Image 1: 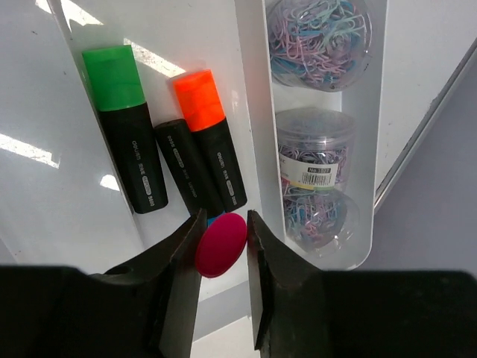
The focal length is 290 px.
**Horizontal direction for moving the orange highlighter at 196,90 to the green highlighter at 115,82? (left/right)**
Left

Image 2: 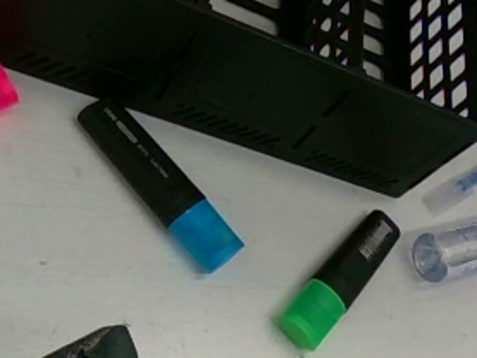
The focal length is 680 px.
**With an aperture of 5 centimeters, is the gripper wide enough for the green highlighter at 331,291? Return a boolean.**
True

